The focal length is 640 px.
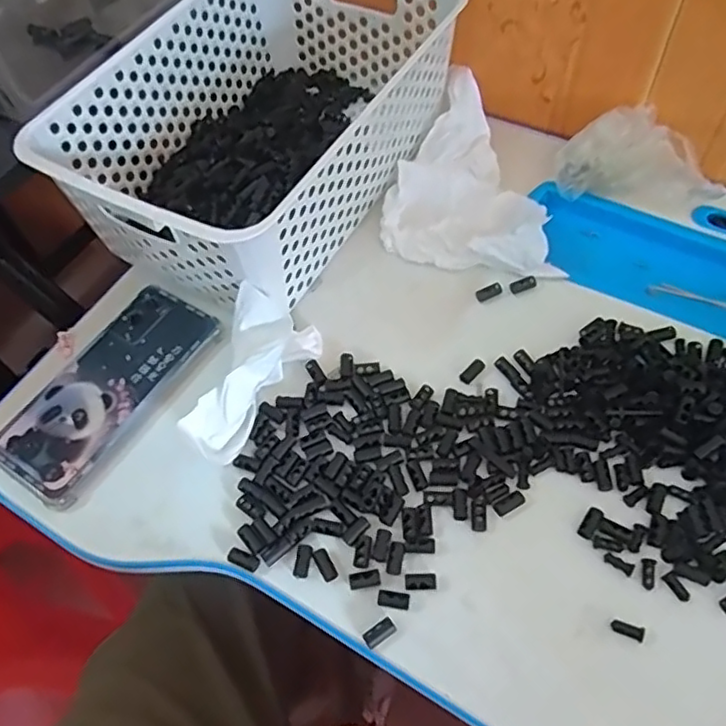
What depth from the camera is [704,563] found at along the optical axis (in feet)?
1.187

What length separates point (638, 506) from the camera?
38.2cm

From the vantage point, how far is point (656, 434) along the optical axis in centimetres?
39.3

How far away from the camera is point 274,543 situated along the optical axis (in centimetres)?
38.2

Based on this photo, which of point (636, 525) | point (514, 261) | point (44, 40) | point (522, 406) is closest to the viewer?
point (636, 525)

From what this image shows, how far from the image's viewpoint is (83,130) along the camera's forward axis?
0.476 m

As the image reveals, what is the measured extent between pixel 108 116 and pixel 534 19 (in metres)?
0.345

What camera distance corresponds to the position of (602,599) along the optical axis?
1.174ft

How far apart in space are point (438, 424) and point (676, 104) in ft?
1.073

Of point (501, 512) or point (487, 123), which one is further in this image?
point (487, 123)

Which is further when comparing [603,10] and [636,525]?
[603,10]

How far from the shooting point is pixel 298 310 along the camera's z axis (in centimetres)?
48.1

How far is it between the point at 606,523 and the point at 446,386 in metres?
0.130

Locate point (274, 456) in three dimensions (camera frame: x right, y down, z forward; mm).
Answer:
(-57, 60, 411)

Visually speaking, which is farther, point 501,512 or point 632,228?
point 632,228

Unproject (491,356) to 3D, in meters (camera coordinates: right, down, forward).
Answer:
(0.089, -0.005, 0.443)

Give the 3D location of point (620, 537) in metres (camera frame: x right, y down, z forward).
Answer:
(0.151, 0.102, 0.372)

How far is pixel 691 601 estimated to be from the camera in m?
0.353

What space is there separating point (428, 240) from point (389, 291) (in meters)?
0.052

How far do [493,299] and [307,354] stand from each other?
145 mm

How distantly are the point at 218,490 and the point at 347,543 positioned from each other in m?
0.090

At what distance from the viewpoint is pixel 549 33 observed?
51.2cm

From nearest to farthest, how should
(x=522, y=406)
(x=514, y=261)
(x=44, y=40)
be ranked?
1. (x=522, y=406)
2. (x=514, y=261)
3. (x=44, y=40)
